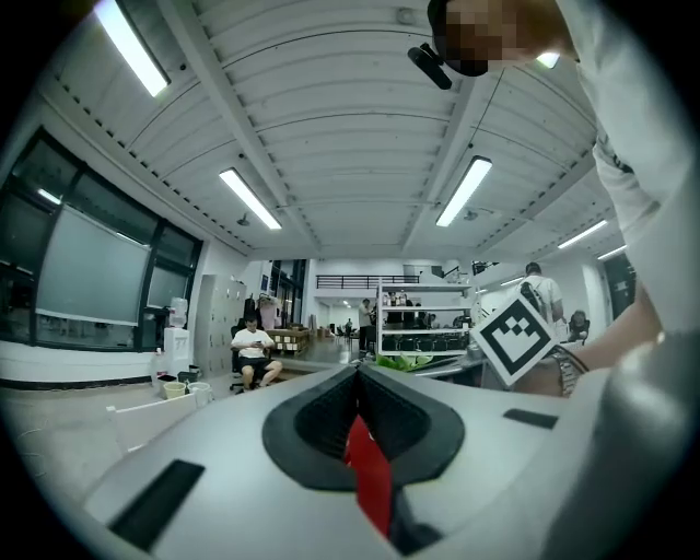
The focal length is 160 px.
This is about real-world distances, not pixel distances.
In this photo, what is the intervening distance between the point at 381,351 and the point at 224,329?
2864mm

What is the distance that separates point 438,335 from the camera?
2764 mm

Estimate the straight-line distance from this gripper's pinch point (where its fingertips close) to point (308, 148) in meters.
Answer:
2.029

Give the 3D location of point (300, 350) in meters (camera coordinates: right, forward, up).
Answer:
(-1.360, 4.065, -1.752)

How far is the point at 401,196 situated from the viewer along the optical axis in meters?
2.135

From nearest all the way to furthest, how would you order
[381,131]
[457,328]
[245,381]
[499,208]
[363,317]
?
[381,131] < [245,381] < [499,208] < [457,328] < [363,317]

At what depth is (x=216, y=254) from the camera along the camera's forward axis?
2814 mm

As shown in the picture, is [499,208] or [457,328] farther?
[457,328]

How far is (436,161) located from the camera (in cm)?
143.5

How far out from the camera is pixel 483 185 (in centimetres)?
166.6

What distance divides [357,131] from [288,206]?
133.5cm

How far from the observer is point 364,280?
195.72 inches

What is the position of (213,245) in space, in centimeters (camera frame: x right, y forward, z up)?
(-281.2, 274.2, 78.6)

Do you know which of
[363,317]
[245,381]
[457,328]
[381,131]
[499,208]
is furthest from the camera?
[363,317]

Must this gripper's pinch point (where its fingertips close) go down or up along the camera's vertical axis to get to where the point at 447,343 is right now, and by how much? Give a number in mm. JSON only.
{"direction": "down", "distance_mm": 1045}

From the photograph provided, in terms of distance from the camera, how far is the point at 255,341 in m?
2.101

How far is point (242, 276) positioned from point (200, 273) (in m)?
1.176

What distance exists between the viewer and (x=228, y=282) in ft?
8.898

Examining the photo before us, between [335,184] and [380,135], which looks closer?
[380,135]

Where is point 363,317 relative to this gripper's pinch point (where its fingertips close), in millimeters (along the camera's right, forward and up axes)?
(326, 4562, -917)

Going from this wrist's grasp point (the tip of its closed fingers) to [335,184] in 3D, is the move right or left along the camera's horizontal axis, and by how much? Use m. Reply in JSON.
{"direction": "left", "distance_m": 0.227}

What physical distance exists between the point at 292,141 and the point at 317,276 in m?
3.989

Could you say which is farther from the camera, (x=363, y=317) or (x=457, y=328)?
(x=363, y=317)

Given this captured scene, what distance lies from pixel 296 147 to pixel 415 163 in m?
1.307

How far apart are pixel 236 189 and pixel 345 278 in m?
3.817

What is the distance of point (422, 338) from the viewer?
9.163 ft

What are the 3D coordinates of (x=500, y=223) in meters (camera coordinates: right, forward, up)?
(2.789, 2.383, 1.139)
